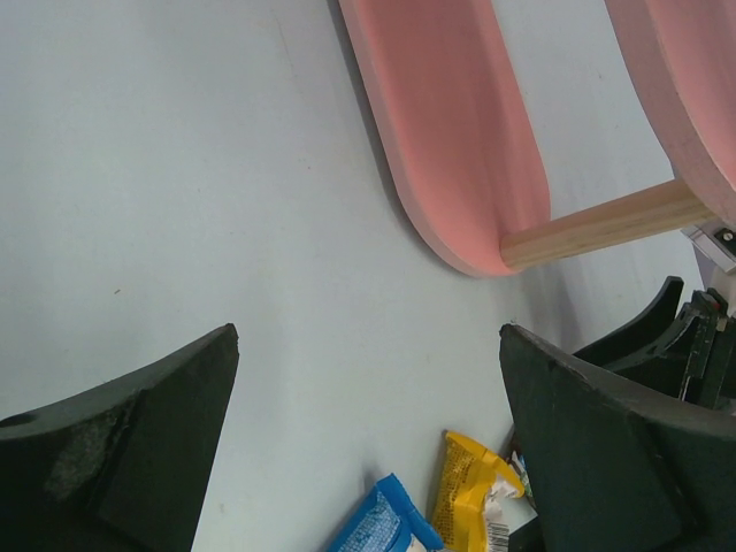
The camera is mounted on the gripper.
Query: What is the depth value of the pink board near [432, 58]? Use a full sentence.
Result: By my estimate, the pink board near [432, 58] is 361 millimetres from the camera.
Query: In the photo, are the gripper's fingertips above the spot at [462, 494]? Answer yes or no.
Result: Yes.
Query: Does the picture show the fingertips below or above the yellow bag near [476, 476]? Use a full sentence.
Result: In the picture, the fingertips are above the yellow bag near [476, 476].
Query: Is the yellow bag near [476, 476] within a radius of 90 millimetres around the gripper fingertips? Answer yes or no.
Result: no
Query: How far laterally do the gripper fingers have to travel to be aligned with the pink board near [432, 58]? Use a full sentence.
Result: The off-center distance of the pink board near [432, 58] from the gripper centerline is 52 millimetres right.
